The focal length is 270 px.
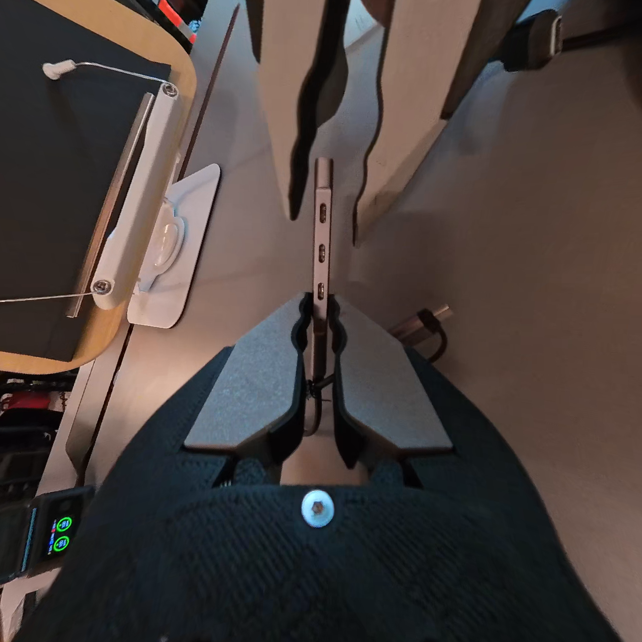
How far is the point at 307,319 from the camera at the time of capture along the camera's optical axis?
12.3 cm

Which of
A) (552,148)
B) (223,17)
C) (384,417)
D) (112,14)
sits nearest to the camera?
(384,417)

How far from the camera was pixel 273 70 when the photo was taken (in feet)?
0.352

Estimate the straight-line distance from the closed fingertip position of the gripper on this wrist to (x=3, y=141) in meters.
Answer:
0.285

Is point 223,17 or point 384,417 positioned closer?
point 384,417

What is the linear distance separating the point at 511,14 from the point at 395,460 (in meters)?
0.123

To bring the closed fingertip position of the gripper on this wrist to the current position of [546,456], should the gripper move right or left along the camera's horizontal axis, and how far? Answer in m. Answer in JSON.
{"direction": "right", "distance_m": 0.095}

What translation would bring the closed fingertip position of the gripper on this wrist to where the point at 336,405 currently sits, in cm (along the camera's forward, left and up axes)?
(-7.5, -0.5, -3.9)

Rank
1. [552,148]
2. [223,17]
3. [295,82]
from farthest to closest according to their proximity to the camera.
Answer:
[223,17] > [552,148] > [295,82]

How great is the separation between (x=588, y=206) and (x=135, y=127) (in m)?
0.341

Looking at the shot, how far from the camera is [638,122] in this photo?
0.121m

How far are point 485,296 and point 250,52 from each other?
0.483 m

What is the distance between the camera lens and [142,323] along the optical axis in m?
0.370

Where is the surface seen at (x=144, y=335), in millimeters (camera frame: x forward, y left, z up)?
(366, 240, -20)

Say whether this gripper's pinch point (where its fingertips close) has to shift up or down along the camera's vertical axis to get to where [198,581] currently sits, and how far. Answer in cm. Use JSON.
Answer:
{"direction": "down", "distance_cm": 5.5}

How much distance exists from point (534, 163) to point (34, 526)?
1.776 feet

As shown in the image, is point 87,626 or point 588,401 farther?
point 588,401

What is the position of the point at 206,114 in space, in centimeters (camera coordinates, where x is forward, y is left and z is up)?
(42.6, 18.1, 32.6)

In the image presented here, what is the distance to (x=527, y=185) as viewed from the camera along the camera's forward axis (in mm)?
140

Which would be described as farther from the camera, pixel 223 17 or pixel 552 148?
pixel 223 17

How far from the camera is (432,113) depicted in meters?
0.093

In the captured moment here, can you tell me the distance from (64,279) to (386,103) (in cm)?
26.6

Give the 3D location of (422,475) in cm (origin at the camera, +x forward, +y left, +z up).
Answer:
(5.9, -2.2, -3.4)

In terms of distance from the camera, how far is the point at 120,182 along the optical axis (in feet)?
0.778

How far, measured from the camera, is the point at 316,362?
139 millimetres

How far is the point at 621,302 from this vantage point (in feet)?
0.362

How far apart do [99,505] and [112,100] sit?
0.332 meters
